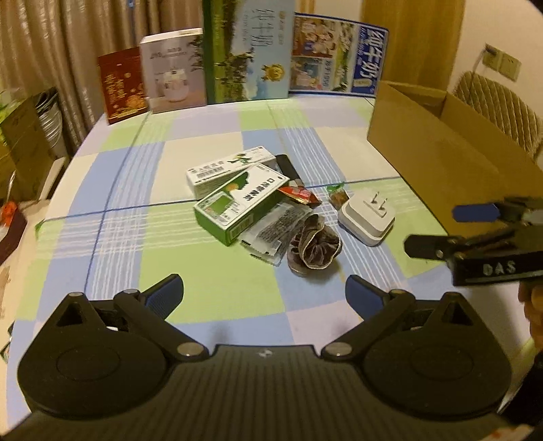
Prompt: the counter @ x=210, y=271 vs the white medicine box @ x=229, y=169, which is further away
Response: the white medicine box

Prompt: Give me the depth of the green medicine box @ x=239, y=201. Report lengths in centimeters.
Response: Its depth is about 29.3 cm.

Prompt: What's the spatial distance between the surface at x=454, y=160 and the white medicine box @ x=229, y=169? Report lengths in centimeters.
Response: They're about 31.0 cm apart.

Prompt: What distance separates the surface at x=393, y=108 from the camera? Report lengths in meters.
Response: The surface at x=393, y=108 sits about 0.362 m away.

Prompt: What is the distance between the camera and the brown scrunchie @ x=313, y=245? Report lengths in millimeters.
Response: I'd say 239 mm.

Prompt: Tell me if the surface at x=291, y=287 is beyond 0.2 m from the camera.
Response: yes

